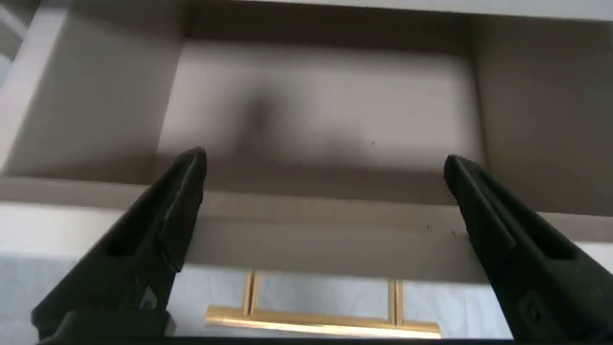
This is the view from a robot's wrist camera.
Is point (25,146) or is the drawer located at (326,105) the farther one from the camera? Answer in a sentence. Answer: Between the drawer located at (326,105) and point (25,146), the one that lies farther from the camera is the drawer located at (326,105).
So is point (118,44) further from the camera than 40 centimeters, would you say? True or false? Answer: false
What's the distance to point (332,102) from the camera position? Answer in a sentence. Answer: Relative to the camera, point (332,102) sits at a depth of 30.4 centimeters.
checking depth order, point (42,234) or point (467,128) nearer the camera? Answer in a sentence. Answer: Depth-wise, of point (42,234) and point (467,128), the nearer is point (42,234).
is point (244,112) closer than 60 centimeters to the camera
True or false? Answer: true
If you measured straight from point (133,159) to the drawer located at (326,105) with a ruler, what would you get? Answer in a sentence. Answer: The direct distance between point (133,159) and the drawer located at (326,105) works out to 17.5 centimeters.
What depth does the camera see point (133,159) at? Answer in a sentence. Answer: Point (133,159) is at a depth of 25.1 centimeters.
